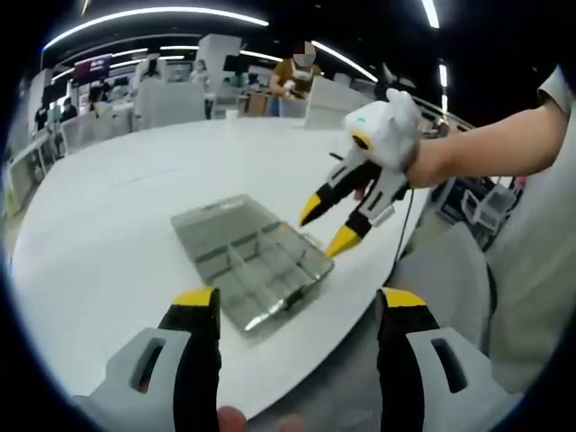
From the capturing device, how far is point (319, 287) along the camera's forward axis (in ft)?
0.917

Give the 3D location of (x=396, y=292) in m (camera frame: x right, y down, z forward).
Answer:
(0.059, 0.049, 0.095)

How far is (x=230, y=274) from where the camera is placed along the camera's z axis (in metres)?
0.262

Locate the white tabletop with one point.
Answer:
(108, 225)

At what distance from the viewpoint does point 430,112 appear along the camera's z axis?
374.1 cm

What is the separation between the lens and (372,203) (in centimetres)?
20.2

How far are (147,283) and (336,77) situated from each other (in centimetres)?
552.0

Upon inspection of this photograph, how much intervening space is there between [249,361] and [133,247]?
267 mm

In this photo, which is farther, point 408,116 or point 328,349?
point 328,349

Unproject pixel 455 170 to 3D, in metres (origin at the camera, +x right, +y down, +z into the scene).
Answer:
(0.212, -0.052, 0.185)

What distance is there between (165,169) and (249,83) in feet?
15.586

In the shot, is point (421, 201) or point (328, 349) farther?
point (421, 201)

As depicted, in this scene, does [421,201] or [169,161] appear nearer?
[169,161]

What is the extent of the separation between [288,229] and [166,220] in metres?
0.241

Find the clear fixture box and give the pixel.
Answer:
(247, 261)

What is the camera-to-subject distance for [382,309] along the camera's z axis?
8.5 cm

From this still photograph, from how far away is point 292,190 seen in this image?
494 mm

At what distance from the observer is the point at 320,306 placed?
0.253 metres

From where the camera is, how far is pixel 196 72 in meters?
2.518
